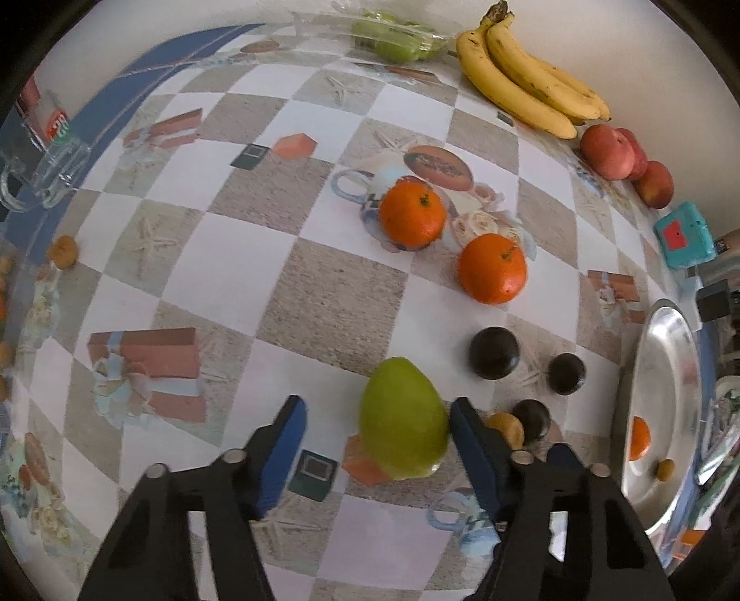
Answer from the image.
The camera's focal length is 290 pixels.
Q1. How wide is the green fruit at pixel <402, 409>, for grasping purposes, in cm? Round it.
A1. Around 4 cm across.

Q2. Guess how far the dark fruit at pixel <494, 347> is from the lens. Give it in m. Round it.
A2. The dark fruit at pixel <494, 347> sits about 0.13 m away.

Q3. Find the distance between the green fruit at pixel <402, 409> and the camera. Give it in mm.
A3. I'd estimate 109 mm.

